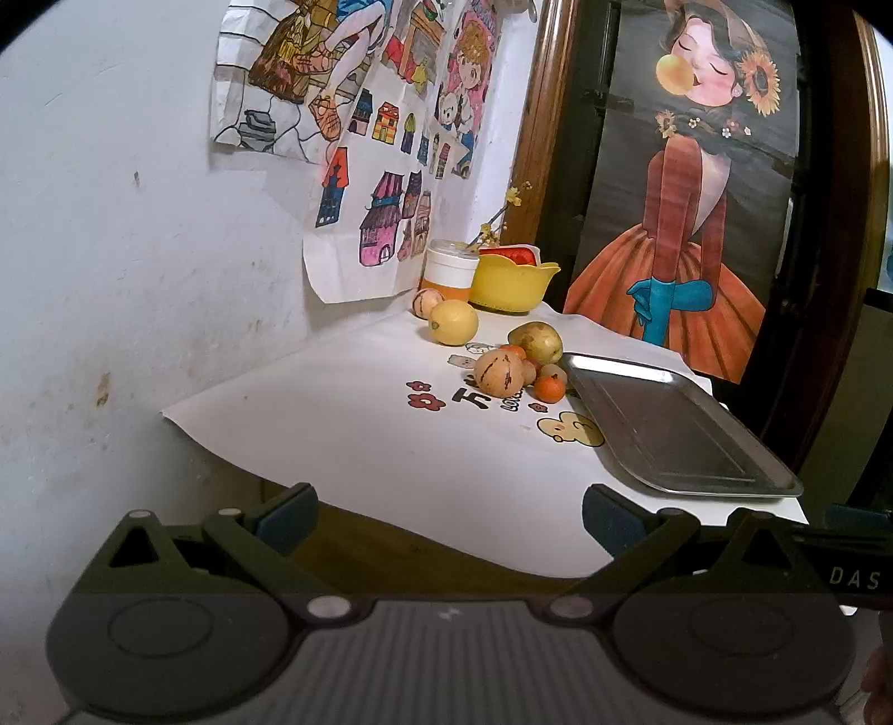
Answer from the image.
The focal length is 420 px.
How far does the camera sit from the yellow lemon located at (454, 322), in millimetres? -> 462 millimetres
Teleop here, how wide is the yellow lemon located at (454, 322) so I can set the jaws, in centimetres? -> 5.9 centimetres
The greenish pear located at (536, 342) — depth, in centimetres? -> 45.0 centimetres
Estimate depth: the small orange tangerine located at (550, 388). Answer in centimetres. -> 37.7 centimetres
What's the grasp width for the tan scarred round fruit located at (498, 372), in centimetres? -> 4.4 centimetres
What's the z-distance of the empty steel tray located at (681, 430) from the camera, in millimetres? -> 376 millimetres
